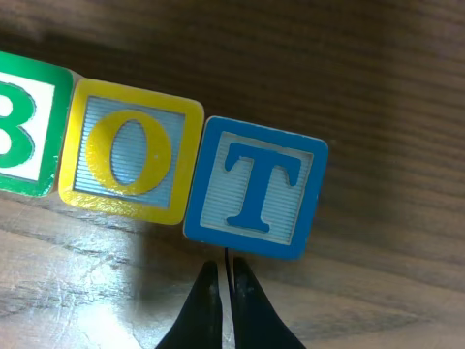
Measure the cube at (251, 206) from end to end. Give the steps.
Real span ≈ 3.0 cm
Opposite edges: (242, 250), (269, 128)
Apparent span = √((269 - 242)² + (250 - 128)²) = 125 px
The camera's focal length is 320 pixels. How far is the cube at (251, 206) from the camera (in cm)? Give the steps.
Distance = focal length × real span / apparent span = 320 × 3.0 / 125 = 7.7 cm
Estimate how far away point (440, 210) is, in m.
0.109
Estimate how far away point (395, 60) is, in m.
0.103
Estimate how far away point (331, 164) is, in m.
0.105
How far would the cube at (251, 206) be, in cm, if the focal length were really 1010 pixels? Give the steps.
Distance = focal length × real span / apparent span = 1010 × 3.0 / 125 = 24.2 cm
